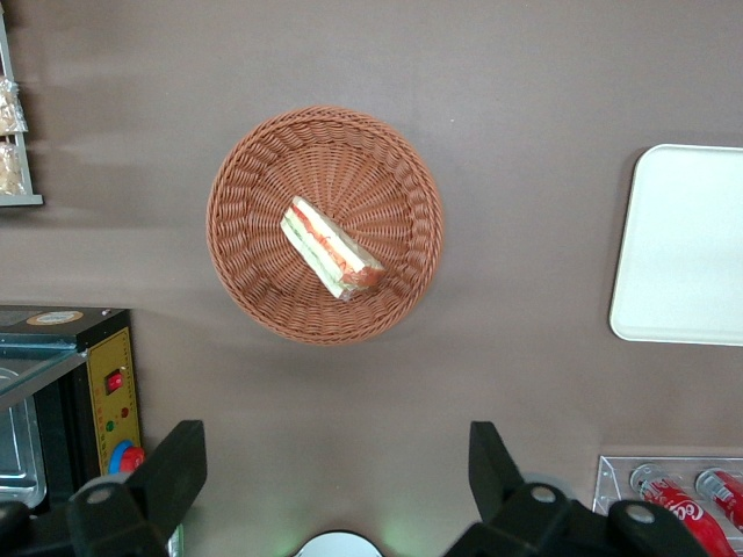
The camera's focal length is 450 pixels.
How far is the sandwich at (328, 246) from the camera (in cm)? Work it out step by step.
Actual size: about 5.7 cm
Opposite edges: (308, 266), (343, 232)
Apparent size = sqrt((343 - 308)^2 + (266 - 232)^2) = 49 px
Distance = focal length * actual size / apparent size = 450 * 5.7 / 49 = 52.3 cm
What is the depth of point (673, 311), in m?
0.62
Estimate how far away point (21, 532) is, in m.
0.10
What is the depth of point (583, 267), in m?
0.61
